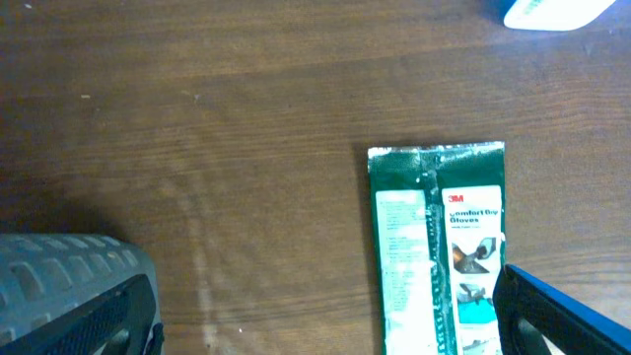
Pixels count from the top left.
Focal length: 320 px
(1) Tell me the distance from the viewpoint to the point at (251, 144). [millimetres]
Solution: About 349 millimetres
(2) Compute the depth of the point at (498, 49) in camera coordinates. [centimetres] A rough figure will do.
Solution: About 35 centimetres
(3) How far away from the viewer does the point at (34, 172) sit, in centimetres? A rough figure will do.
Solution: About 35 centimetres
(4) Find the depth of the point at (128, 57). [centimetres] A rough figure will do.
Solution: About 36 centimetres
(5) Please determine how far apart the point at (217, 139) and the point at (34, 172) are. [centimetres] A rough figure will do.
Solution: About 21 centimetres
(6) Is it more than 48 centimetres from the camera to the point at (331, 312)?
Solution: Nope
